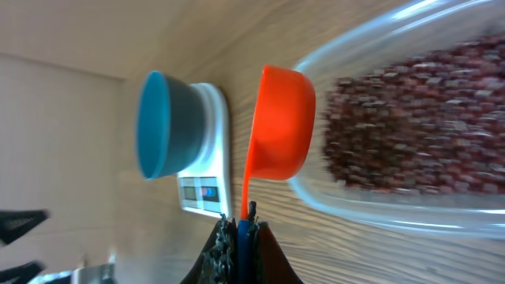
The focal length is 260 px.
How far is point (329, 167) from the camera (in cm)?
20.8
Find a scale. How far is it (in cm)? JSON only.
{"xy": [203, 177], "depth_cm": 41.5}
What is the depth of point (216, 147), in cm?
38.5
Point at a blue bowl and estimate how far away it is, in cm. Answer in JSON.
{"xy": [170, 126], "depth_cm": 32.7}
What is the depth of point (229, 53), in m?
0.420
